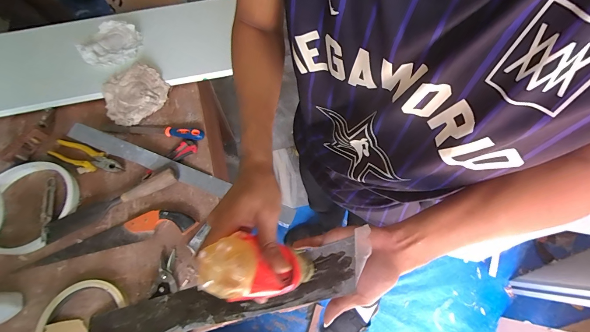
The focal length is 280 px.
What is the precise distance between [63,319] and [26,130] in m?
0.51

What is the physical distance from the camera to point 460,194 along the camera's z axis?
361 millimetres

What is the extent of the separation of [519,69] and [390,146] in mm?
167

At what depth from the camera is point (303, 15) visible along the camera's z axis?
27.4 centimetres

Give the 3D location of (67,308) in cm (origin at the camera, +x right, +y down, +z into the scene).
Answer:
(-47.5, 29.7, 58.7)

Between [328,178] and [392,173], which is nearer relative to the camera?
[392,173]

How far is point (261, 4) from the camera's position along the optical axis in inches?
14.10

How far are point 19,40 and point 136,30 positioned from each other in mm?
330

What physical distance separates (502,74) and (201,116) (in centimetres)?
71.1

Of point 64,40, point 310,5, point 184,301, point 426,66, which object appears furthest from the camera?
point 64,40

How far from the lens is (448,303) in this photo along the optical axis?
1185mm

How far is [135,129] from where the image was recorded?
0.77 meters

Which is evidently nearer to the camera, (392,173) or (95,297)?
(392,173)

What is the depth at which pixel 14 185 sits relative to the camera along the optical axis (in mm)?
707

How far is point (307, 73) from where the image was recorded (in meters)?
0.34

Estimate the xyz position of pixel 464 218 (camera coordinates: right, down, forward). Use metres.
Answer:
(0.208, 0.064, 0.346)

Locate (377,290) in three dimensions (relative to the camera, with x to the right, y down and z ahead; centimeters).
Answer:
(10.0, 15.2, 34.2)

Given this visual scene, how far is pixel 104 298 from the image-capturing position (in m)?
0.60

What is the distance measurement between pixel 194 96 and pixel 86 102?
1.010 feet

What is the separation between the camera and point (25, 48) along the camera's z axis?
2.678 ft

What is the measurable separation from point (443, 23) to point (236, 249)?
0.24 metres

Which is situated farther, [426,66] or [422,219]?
[422,219]

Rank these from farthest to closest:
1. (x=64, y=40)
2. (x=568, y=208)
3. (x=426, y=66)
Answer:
(x=64, y=40) > (x=568, y=208) > (x=426, y=66)
